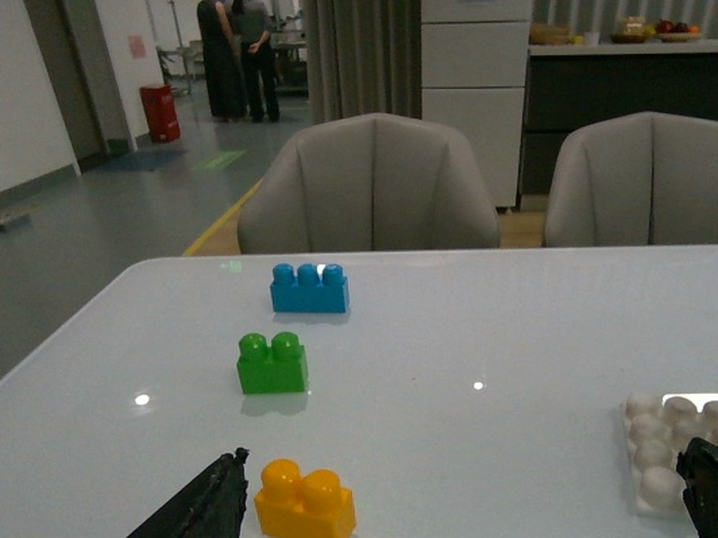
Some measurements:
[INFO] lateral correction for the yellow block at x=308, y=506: left
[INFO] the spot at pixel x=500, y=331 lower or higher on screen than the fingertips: higher
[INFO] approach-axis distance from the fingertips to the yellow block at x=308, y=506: 18.1 cm
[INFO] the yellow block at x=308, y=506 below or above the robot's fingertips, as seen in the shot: below
